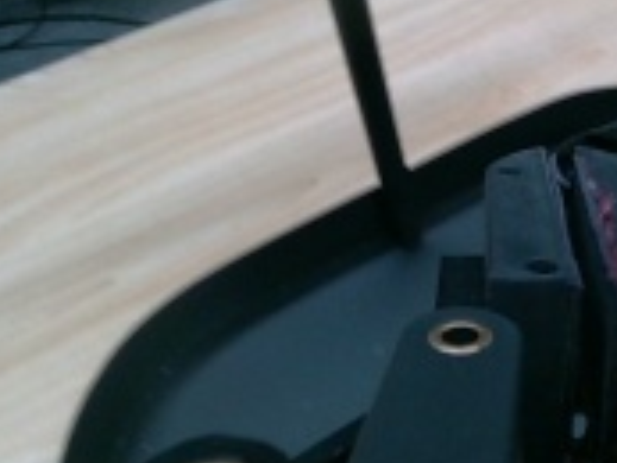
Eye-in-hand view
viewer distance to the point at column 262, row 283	0.32 m.
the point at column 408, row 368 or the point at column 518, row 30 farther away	The point at column 518, row 30.
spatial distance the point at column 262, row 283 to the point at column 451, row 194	0.09 m.
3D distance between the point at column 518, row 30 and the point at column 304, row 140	0.13 m.
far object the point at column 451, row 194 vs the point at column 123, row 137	The point at column 123, row 137.
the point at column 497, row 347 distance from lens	0.07 m.
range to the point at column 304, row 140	0.39 m.
